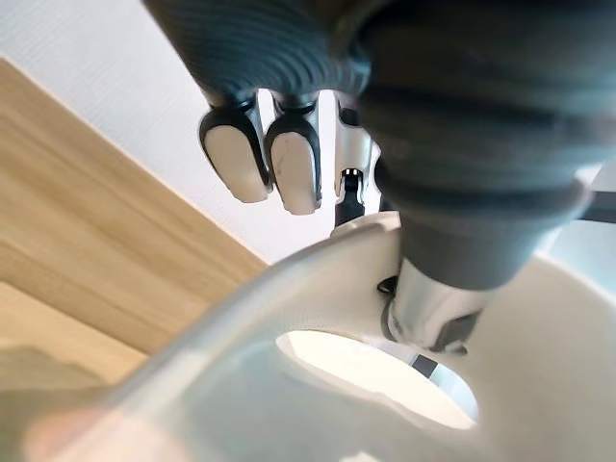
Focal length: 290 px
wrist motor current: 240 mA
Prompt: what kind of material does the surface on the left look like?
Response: light wood, with visible grain

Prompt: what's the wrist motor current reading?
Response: 240 mA

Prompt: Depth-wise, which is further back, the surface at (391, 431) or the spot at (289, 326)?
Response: the surface at (391, 431)

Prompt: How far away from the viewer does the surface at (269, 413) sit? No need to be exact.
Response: 9 cm

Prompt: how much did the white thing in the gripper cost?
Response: can't tell from the photo

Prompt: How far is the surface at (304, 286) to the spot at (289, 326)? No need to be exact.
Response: 2 cm

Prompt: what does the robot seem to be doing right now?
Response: gripping a white, curved object by its rim

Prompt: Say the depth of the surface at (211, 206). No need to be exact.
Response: 14 cm

